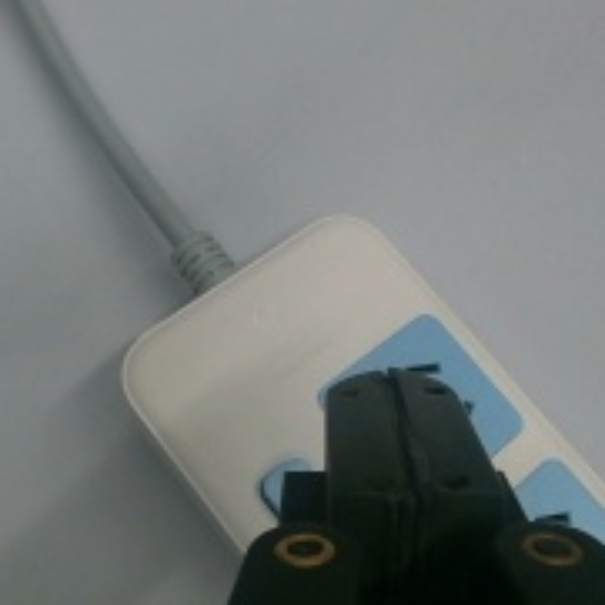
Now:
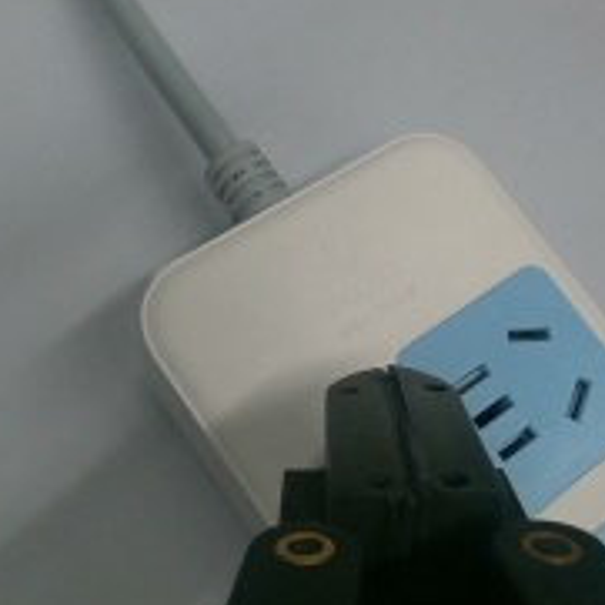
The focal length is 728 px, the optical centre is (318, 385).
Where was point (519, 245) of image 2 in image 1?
[416, 299]
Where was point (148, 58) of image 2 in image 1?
[122, 167]
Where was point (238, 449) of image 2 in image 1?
[199, 474]
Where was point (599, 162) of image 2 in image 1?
[501, 217]
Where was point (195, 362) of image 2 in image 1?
[163, 410]
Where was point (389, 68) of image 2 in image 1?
[320, 155]
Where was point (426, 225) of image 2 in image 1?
[340, 290]
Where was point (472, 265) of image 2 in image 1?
[378, 318]
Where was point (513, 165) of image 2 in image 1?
[427, 226]
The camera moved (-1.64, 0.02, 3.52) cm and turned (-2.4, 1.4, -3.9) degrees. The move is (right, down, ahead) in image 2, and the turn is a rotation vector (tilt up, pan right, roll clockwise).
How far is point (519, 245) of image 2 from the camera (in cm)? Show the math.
In image 1: (416, 299)
Lens distortion: small
Without the rotation = (416, 299) rotated by (2.4, -1.4, 3.9) degrees = (405, 275)
Disparity in x = 405 - 519 = -114 px
Pixels from centre = 405 - 318 = 87 px
Depth = (focal length * move right - pixels from centre * move ahead) / disparity = (728 * (-1.64) - 87 * 3.52) / (-114) = (-1193.92 - 306.24) / (-114) = -1500.16 / (-114) = 13.2 cm
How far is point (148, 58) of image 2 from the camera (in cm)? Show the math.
In image 1: (122, 167)
Lens distortion: small
Without the rotation = (122, 167) rotated by (2.4, -1.4, 3.9) degrees = (117, 118)
Disparity in y = 118 - 58 = 60 px
Pixels from centre = 118 - 385 = -267 px
Depth = (focal length * move down - pixels from centre * move ahead) / disparity = (728 * 0.02 - (-267) * 3.52) / 60 = (14.56 - (-939.84)) / 60 = 954.4 / 60 = 15.9 cm
